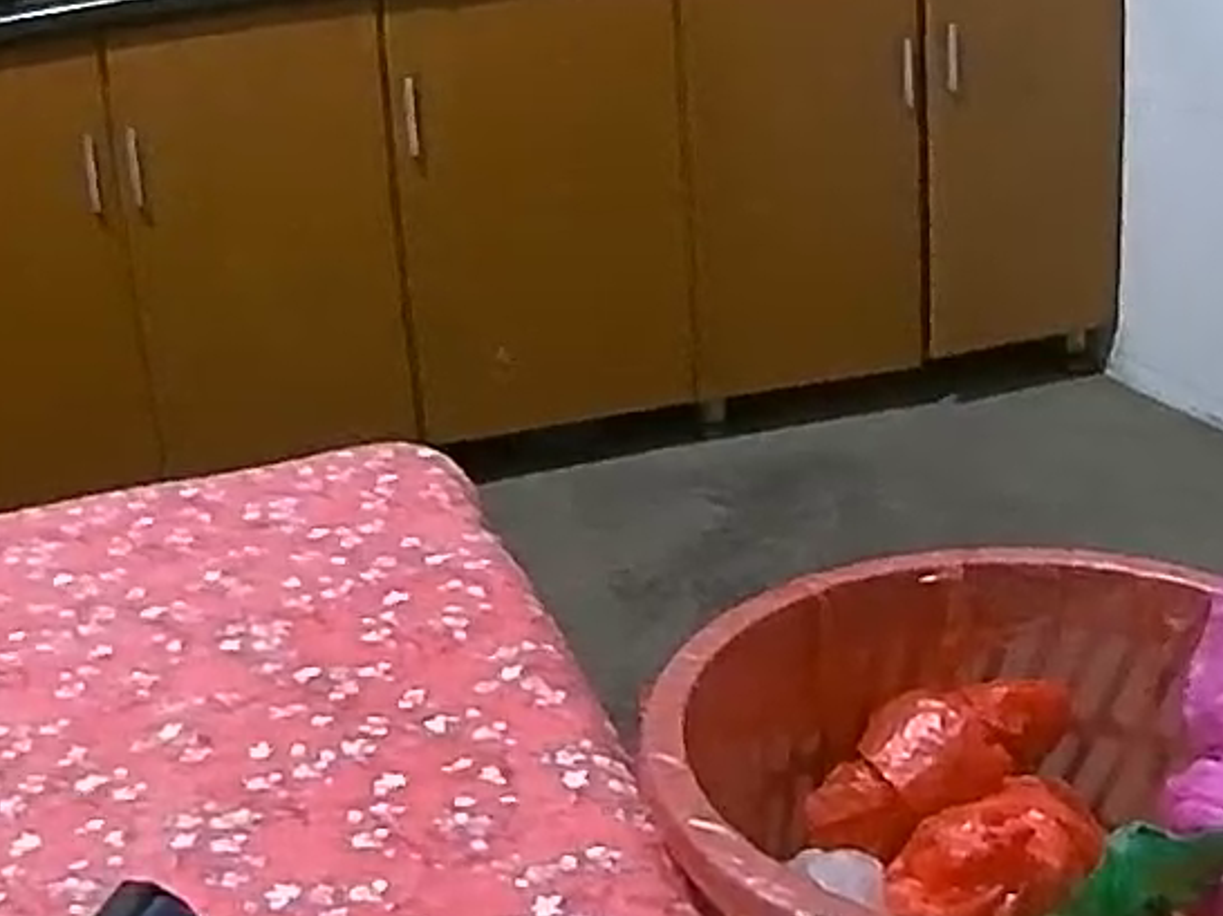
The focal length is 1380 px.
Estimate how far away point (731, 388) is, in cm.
206.6
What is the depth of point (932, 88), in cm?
200.7
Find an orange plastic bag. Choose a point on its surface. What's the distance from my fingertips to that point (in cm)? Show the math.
Where the fingertips would meet: pixel (802, 869), depth ≈ 12.9 cm
Orange plastic bag: pixel (982, 867), depth ≈ 45.0 cm
Forward = object depth - fingertip depth = 45.0 - 12.9 = 32.1 cm
Right of the fingertips ≈ 6.3 cm
Down from the fingertips ≈ 9.1 cm
Distance = sqrt(forward^2 + right^2 + down^2) = sqrt(32.1^2 + 6.3^2 + 9.1^2) = 34.0 cm
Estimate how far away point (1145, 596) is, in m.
0.564
